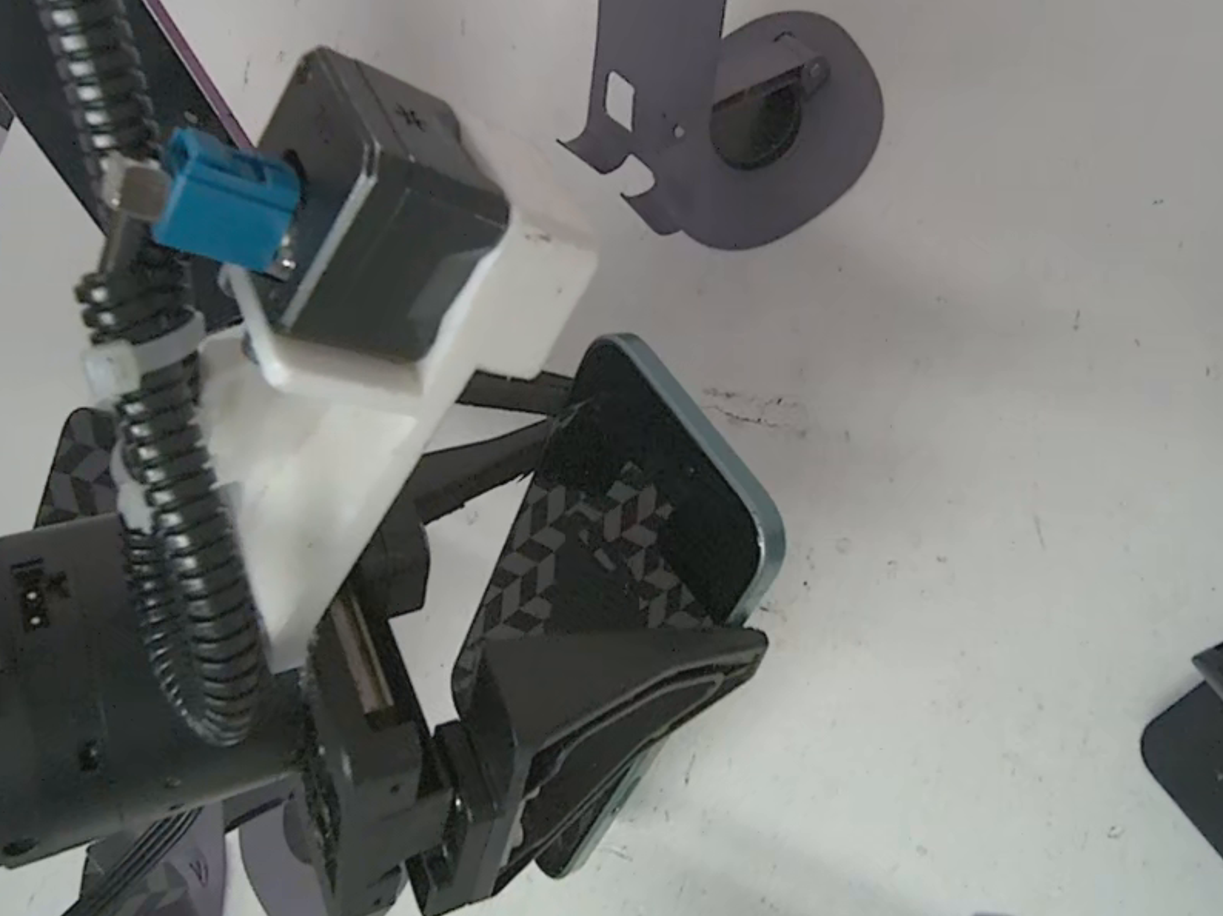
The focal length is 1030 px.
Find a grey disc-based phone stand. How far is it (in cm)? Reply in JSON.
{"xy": [747, 116], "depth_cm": 37.0}
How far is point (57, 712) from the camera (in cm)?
17.8
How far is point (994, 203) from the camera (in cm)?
32.5
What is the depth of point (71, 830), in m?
0.184
